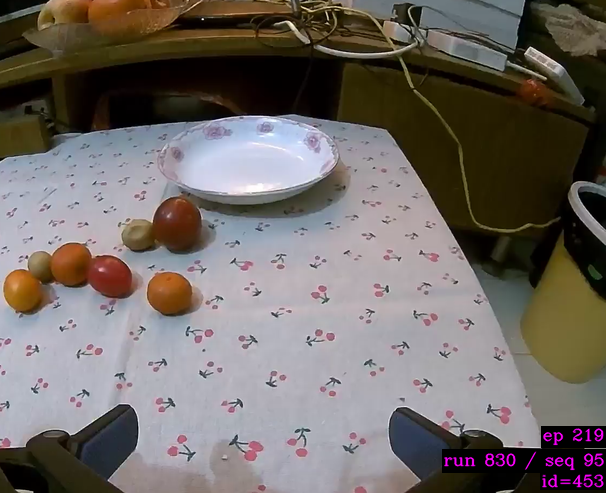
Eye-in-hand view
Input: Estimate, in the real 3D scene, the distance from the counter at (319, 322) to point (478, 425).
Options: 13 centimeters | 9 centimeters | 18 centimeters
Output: 13 centimeters
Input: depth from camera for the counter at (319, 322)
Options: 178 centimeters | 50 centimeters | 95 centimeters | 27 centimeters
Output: 27 centimeters
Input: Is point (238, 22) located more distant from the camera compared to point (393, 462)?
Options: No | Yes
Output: Yes
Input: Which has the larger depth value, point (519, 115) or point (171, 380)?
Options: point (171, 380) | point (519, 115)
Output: point (519, 115)
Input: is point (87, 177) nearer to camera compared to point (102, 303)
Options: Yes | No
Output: No
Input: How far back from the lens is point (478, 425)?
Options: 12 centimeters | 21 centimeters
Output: 21 centimeters
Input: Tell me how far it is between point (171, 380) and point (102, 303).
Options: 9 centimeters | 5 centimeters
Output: 9 centimeters
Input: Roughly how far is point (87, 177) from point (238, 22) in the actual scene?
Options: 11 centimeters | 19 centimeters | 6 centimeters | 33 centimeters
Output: 33 centimeters
